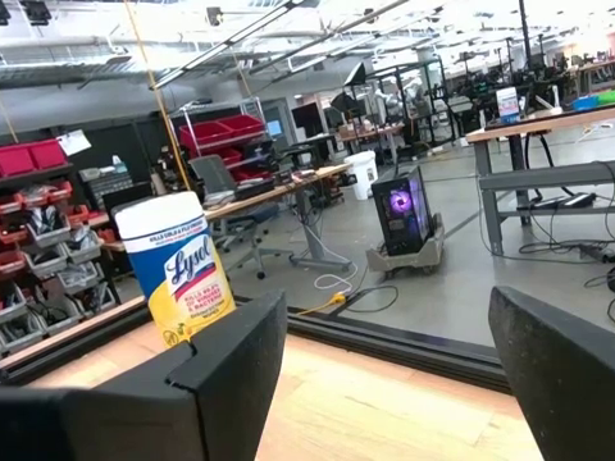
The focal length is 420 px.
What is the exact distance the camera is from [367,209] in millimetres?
4450

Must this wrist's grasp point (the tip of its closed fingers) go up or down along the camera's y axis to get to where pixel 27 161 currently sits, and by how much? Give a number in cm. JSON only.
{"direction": "up", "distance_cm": 32.7}

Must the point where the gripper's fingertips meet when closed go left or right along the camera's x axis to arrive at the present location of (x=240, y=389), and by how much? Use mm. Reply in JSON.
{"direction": "left", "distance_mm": 33}

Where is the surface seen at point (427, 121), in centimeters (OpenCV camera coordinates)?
(139.7, -127.2, 475.0)

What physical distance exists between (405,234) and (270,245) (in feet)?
5.897

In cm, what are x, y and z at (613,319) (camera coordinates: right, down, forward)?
(127.2, 37.1, 161.2)

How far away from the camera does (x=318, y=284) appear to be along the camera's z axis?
2.891 m

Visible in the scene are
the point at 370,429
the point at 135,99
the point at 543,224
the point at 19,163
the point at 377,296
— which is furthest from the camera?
the point at 135,99

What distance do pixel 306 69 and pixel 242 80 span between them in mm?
747

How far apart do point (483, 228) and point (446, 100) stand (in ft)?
6.986

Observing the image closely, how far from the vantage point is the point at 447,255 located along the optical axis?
272.9 cm

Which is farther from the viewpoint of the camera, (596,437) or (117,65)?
(117,65)

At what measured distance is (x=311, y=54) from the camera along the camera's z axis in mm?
4860

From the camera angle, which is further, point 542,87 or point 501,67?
point 501,67

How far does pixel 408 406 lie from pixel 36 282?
2205 mm

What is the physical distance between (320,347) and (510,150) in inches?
89.51

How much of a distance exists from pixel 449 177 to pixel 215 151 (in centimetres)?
271.2

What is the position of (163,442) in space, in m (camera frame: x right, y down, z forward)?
(-0.017, 0.026, 0.052)

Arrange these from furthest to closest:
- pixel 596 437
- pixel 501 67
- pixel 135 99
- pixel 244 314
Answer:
pixel 135 99 → pixel 501 67 → pixel 244 314 → pixel 596 437

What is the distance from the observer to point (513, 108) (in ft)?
6.326

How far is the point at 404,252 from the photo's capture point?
2575 millimetres

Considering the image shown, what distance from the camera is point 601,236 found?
7.584ft

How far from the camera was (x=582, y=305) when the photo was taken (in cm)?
176.9

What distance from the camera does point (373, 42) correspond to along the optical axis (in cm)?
481.9

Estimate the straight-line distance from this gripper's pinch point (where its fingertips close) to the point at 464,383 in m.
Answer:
0.304

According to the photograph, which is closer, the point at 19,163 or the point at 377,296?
the point at 19,163

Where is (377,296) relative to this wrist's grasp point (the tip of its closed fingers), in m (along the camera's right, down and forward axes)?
(0.397, 0.372, 2.339)
